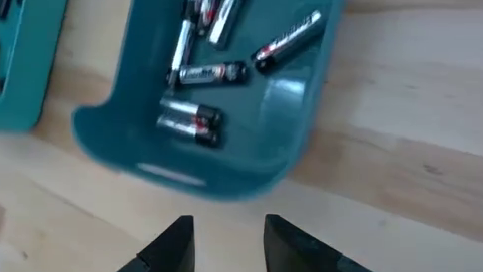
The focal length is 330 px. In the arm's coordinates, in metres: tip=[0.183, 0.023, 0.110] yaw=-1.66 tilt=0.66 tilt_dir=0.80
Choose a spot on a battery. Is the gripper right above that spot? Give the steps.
Battery: pixel (308, 28)
Spot straight below the gripper: (307, 212)
Error right in the image ≈ 0.004 m
Error up in the image ≈ 0.114 m
Image right, in the arm's axes = (cos(yaw), sin(yaw)) = (cos(-1.66), sin(-1.66)) = (-0.089, -0.996)
Image up, in the arm's axes = (-sin(yaw), cos(yaw)) = (0.996, -0.089)
Move = error right * image right + error up * image up = 0.004 * (-0.089, -0.996) + 0.114 * (0.996, -0.089) = (0.113, -0.014) m
New position = tip + move = (0.183, 0.023) + (0.113, -0.014) = (0.296, 0.009) m
Length of the move = sqrt(0.113^2 + (-0.014)^2) = 0.114 m
Lined up (within 0.02 m)? 0.114 >= 0.02, so no
